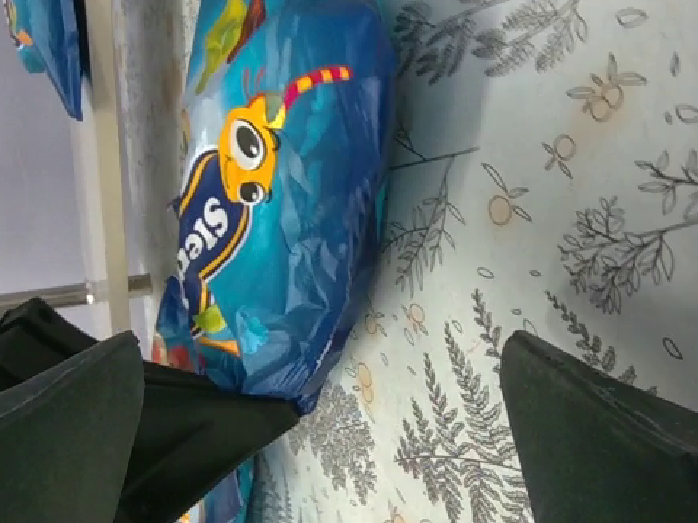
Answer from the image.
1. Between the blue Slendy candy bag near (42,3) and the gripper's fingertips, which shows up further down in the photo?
The gripper's fingertips
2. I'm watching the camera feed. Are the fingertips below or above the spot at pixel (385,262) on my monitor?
Below
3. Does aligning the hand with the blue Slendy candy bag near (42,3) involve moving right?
No
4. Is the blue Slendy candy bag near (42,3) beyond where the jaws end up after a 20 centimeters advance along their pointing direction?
Yes
